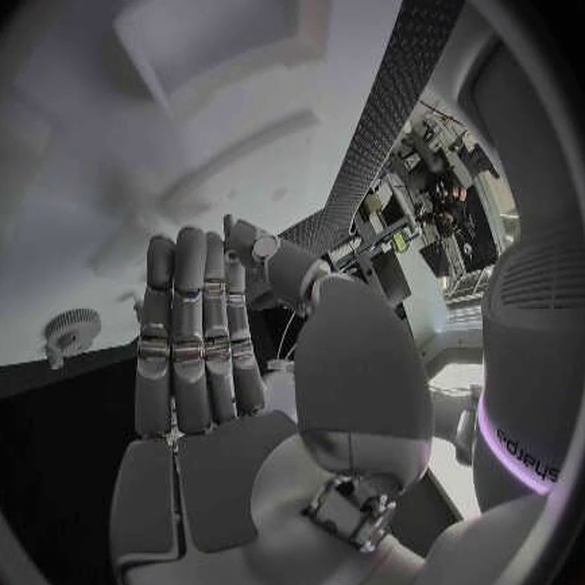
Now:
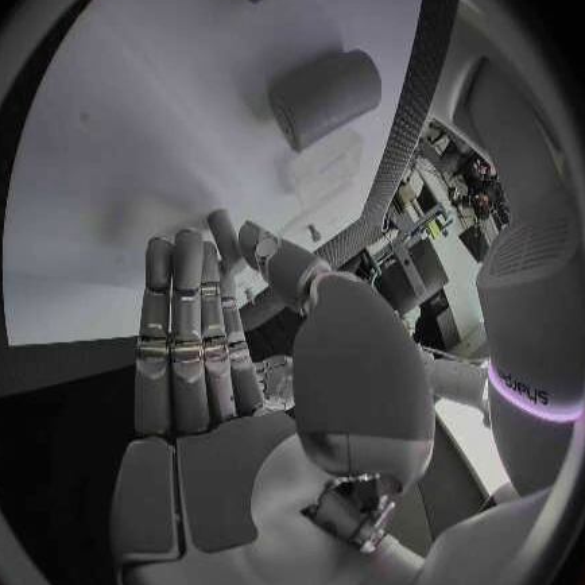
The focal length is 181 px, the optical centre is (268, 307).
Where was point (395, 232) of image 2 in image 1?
[358, 241]
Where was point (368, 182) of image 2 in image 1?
[342, 142]
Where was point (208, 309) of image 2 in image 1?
moved
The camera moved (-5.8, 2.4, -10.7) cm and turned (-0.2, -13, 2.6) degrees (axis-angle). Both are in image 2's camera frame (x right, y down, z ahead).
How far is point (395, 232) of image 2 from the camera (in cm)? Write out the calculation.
Match in image 1: (358, 241)
Lens distortion: too large to triangulate
Depth ≈ 144.6 cm
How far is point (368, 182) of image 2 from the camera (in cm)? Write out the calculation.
Match in image 1: (342, 142)
Lens distortion: too large to triangulate
Depth ≈ 22.0 cm
